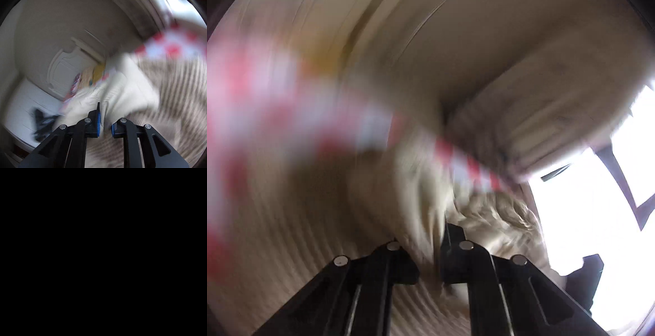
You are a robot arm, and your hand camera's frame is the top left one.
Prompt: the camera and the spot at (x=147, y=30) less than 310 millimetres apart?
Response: Nope.

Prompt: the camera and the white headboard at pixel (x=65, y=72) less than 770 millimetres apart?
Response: Nope.

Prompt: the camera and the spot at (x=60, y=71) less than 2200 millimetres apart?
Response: Yep.

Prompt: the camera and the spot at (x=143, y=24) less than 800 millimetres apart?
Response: Yep.

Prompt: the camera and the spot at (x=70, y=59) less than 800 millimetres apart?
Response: Nope.

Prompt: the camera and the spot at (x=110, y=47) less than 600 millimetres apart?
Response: Nope.

